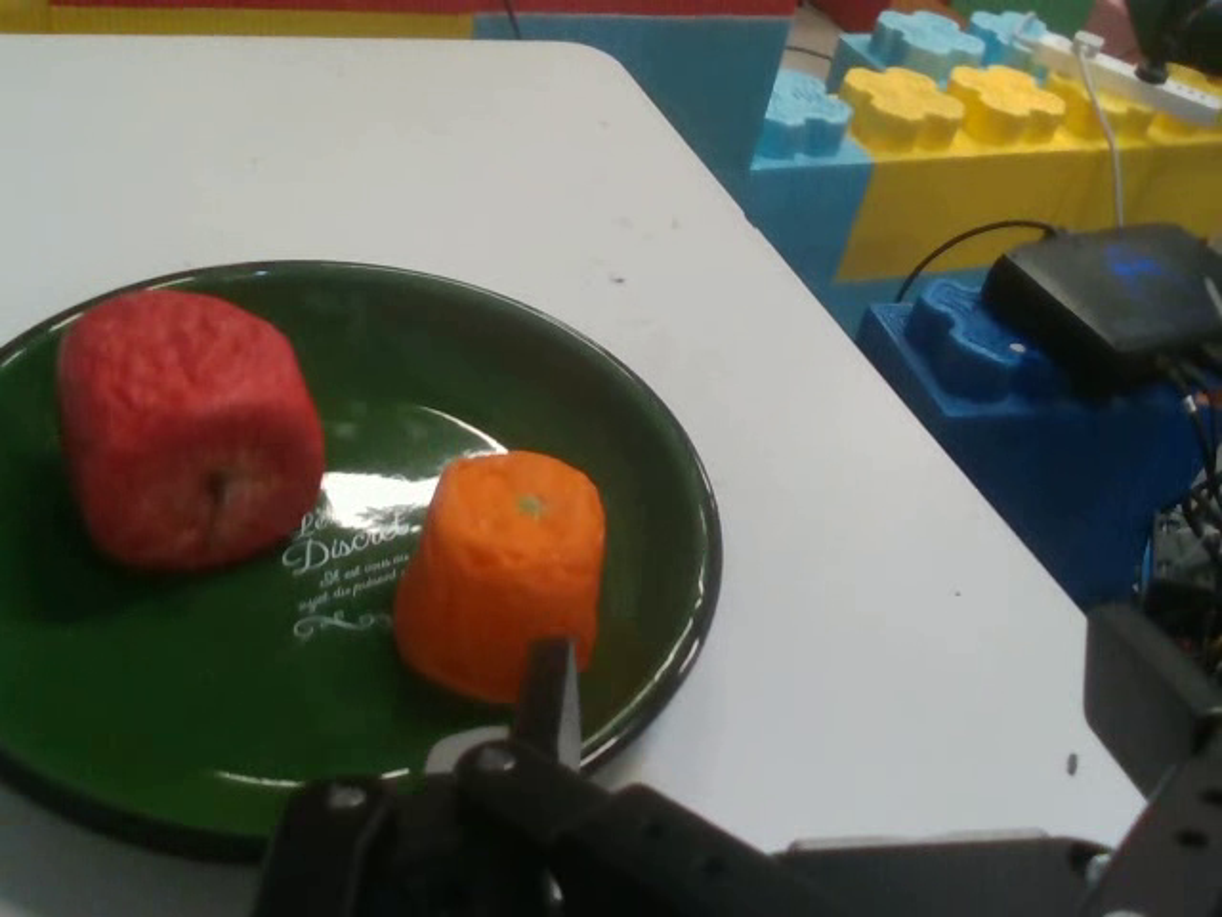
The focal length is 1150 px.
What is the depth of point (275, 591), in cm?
33.5
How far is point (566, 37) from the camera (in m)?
0.956
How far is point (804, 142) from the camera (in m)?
1.175
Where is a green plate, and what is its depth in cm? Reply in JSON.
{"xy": [480, 352], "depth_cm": 40.7}
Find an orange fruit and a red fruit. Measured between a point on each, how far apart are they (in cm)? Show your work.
Orange fruit: at (506, 570), depth ≈ 29.4 cm
Red fruit: at (184, 430), depth ≈ 29.5 cm
Difference in the image plane ≈ 8.9 cm
Depth difference = 29.5 - 29.4 = 0.1 cm
Total distance = sqrt(difference in the image plane^2 + depth difference^2) = sqrt(8.9^2 + 0.1^2) = 8.9 cm
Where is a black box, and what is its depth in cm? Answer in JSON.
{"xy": [1117, 287], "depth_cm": 93.9}
